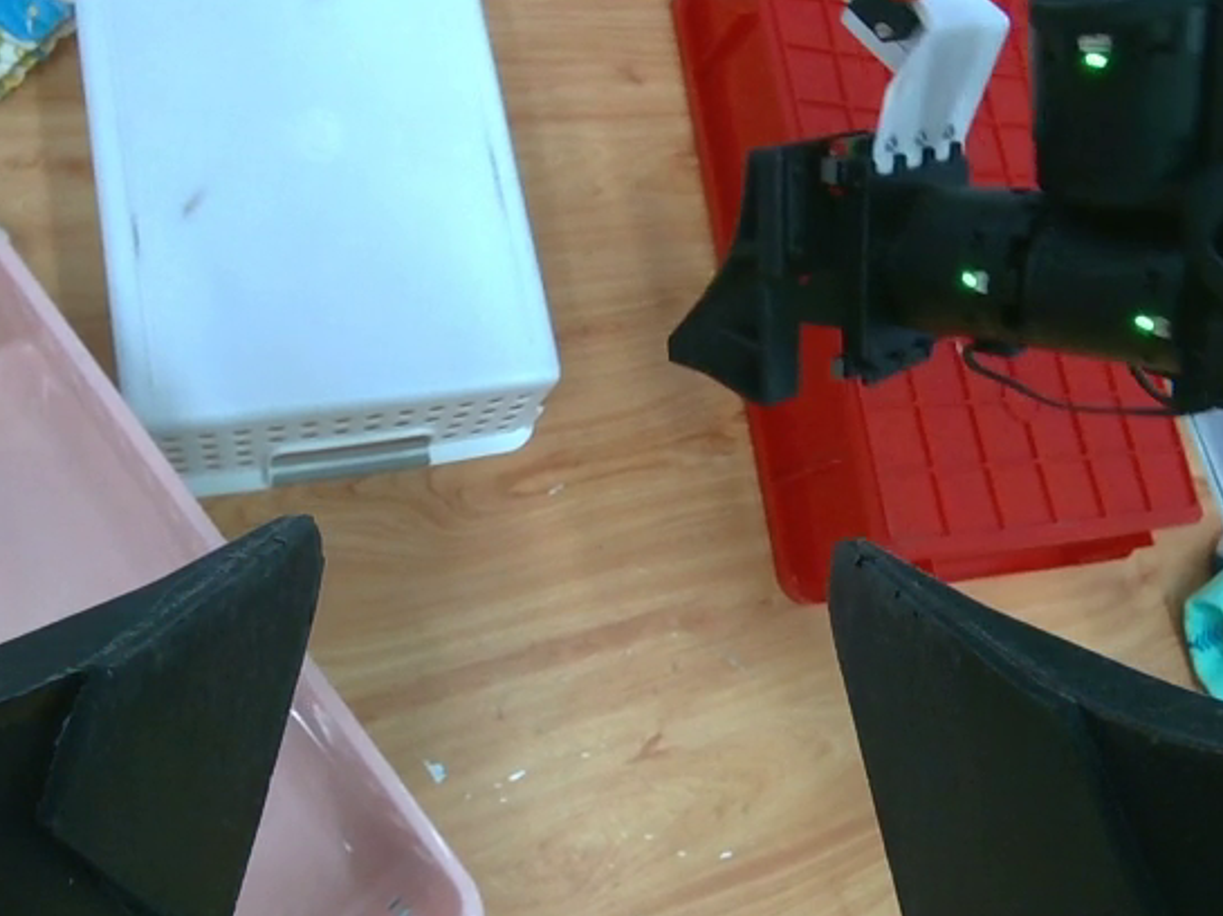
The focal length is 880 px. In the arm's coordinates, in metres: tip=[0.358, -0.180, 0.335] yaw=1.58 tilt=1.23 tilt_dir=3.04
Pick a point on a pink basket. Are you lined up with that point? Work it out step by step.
Pink basket: at (14, 501)
Going straight down, the gripper lands at: (374, 674)
Offset right in the picture ≈ -0.168 m
Offset up in the picture ≈ 0.065 m
Picture right, in the arm's axes = (cos(yaw), sin(yaw)) = (cos(1.58), sin(1.58)) = (-0.009, 1.000)
Picture up, in the arm's axes = (-sin(yaw), cos(yaw)) = (-1.000, -0.009)
Move = offset right * picture right + offset up * picture up = -0.168 * (-0.009, 1.000) + 0.065 * (-1.000, -0.009) = (-0.063, -0.169) m
Goal = tip + move = (0.358, -0.180) + (-0.063, -0.169) = (0.295, -0.349) m
Distance to move = sqrt((-0.063)^2 + (-0.169)^2) = 0.180 m
Lined up (within 0.02 m)? 0.180 >= 0.02, so no
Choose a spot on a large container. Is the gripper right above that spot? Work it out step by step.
Large container: at (932, 465)
Going straight down, the gripper lands at: (374, 674)
Offset right in the picture ≈ 0.296 m
Offset up in the picture ≈ 0.125 m
Picture right, in the arm's axes = (cos(yaw), sin(yaw)) = (cos(1.58), sin(1.58)) = (-0.009, 1.000)
Picture up, in the arm's axes = (-sin(yaw), cos(yaw)) = (-1.000, -0.009)
Move = offset right * picture right + offset up * picture up = 0.296 * (-0.009, 1.000) + 0.125 * (-1.000, -0.009) = (-0.128, 0.295) m
Goal = tip + move = (0.358, -0.180) + (-0.128, 0.295) = (0.230, 0.115) m
Distance to move = sqrt((-0.128)^2 + 0.295^2) = 0.322 m
Lined up (within 0.02 m)? 0.322 >= 0.02, so no
